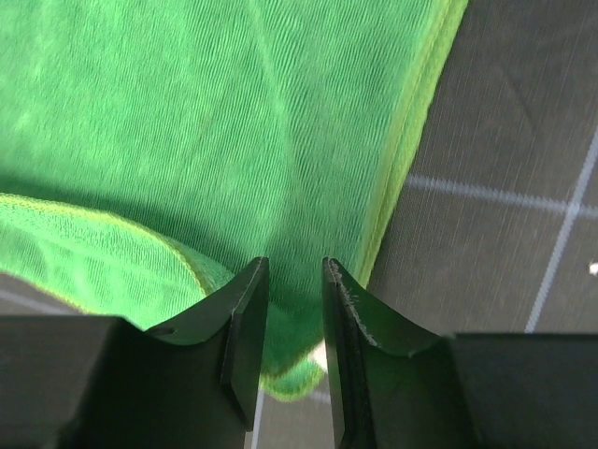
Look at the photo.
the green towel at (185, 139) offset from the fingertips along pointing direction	0.045 meters
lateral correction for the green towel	Left
